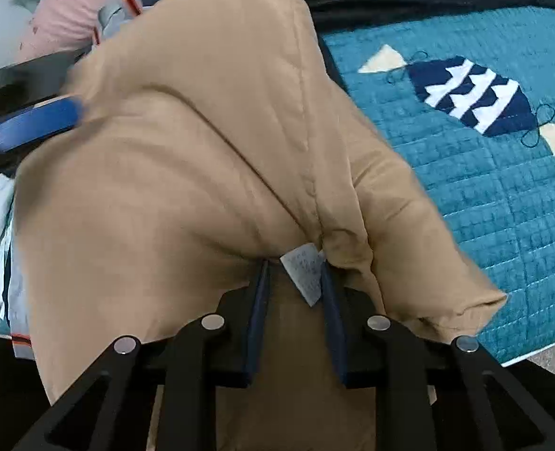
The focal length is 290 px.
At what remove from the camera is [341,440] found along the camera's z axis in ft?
0.318

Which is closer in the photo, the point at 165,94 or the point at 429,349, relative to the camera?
the point at 429,349

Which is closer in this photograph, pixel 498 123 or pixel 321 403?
pixel 321 403

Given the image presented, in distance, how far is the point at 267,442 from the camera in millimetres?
101

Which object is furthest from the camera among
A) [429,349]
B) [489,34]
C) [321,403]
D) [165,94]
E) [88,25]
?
[88,25]

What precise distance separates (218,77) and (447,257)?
0.403 feet

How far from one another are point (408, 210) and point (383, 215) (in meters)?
0.010

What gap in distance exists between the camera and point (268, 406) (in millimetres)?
104

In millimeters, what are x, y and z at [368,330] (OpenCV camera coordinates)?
(25, 30, 77)

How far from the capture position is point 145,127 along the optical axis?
0.126 meters

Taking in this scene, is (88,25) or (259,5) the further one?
(88,25)

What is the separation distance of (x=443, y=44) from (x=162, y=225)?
238 mm

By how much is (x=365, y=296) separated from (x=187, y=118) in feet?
0.346

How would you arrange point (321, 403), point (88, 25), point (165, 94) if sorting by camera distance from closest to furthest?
point (321, 403) < point (165, 94) < point (88, 25)

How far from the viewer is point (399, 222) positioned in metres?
0.108

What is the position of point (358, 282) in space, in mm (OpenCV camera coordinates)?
(31, 22, 110)

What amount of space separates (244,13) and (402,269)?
0.435 feet

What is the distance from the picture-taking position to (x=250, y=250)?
122 mm

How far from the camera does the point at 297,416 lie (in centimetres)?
10.2

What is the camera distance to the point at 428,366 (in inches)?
2.61

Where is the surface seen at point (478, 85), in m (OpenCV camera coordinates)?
(0.144, -0.097, 0.155)

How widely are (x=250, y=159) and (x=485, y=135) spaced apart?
149 millimetres

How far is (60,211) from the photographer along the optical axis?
0.431 feet
